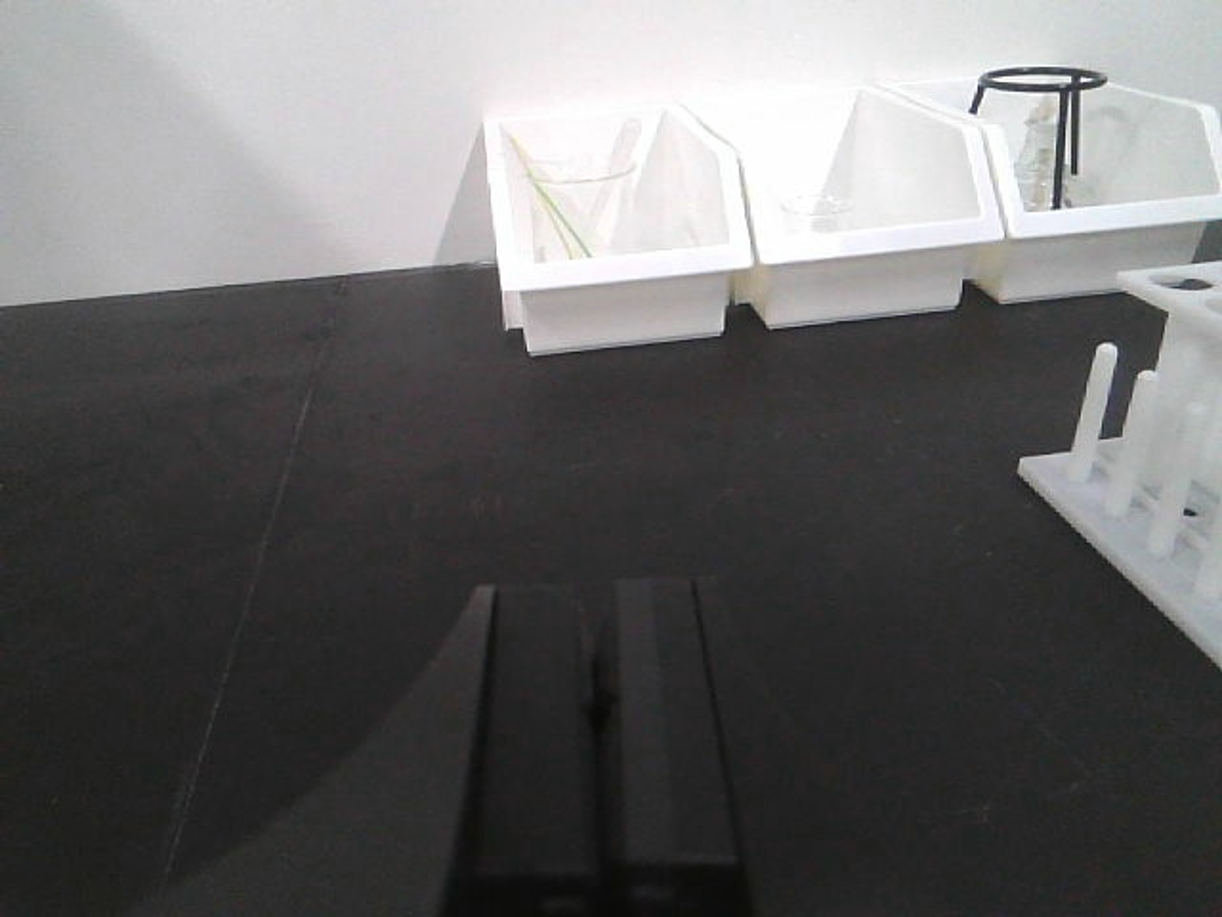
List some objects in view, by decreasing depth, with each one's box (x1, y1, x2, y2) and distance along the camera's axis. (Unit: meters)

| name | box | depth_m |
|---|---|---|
| white plastic bin | [485, 107, 752, 353] | 0.780 |
| white plastic bin | [687, 88, 1002, 329] | 0.756 |
| white plastic bin | [888, 76, 1222, 302] | 0.661 |
| black metal tripod stand | [970, 67, 1107, 210] | 0.624 |
| white peg rack | [1018, 262, 1222, 667] | 0.398 |

